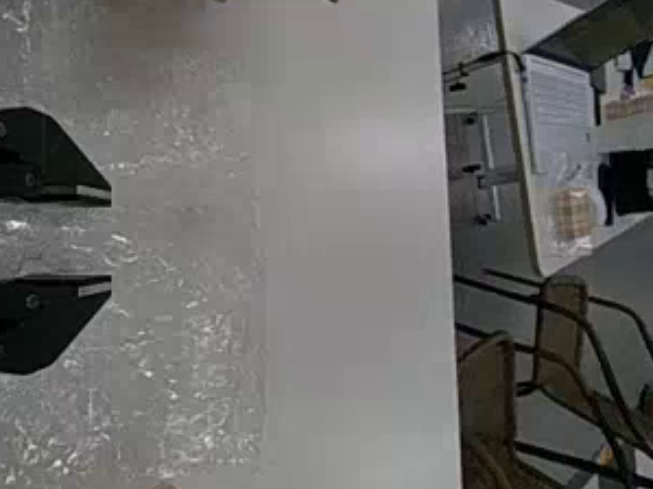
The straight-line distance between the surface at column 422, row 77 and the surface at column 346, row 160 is 16.5 centimeters.
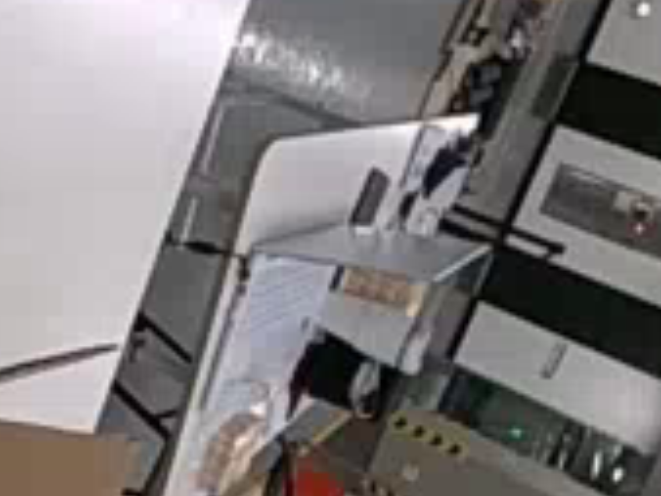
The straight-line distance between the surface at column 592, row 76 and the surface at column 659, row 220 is 171.2 centimeters.
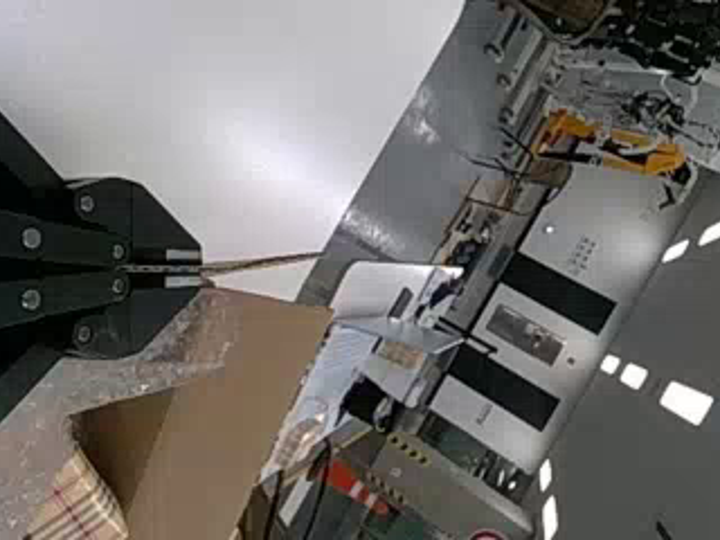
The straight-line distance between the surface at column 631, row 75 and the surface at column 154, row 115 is 484.2 centimeters.
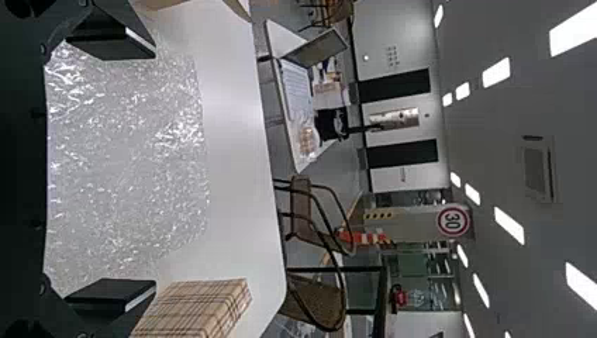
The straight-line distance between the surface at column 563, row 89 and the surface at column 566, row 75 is 14.1 centimeters.
